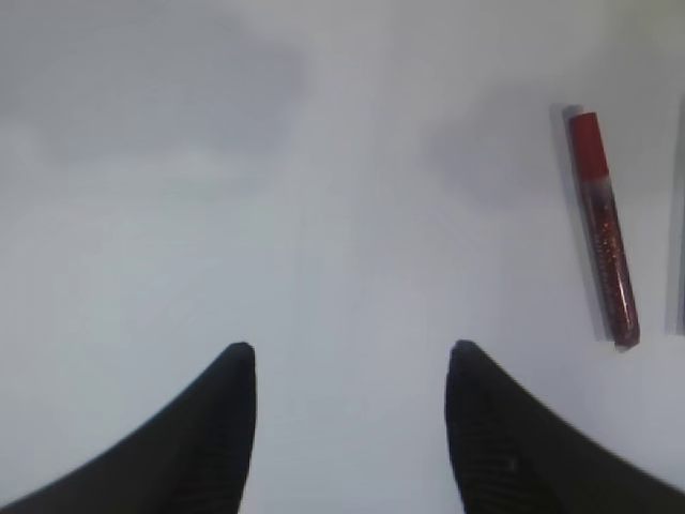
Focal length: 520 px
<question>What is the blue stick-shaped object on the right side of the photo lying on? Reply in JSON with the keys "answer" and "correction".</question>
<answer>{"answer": "a pale, plain surface", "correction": "the stick-shaped object is red, not blue"}</answer>
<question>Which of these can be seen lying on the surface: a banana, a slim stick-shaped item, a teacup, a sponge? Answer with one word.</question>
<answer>Stick</answer>
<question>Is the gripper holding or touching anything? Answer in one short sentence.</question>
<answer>The gripper isn't holding anything; there is only empty space between its two dark fingers.</answer>
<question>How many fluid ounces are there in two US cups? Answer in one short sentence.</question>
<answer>Two US cups hold 16 US fluid ounces.</answer>
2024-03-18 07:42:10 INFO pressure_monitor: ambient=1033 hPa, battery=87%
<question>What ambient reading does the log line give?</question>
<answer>1033 hPa</answer>
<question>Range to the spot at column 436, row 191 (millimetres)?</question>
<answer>271 millimeters.</answer>
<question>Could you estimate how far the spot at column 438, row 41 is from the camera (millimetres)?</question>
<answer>261 millimeters.</answer>
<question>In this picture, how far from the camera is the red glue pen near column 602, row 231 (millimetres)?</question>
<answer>272 millimeters.</answer>
